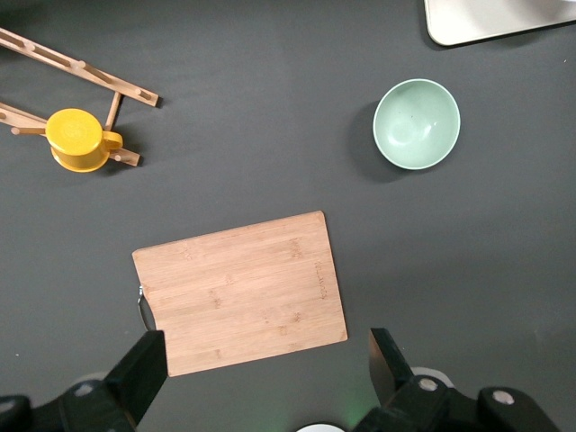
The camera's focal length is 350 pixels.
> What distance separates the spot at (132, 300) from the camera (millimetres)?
That's 613 mm.
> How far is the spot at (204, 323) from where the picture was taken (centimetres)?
The spot at (204, 323) sits about 61.4 cm away.
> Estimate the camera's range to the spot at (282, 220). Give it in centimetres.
It's 58.6 cm away.
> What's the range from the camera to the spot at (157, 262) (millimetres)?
593 mm, roughly.
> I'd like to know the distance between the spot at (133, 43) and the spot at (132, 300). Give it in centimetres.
~42.6 cm
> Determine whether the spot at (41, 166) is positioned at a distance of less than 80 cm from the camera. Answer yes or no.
Yes
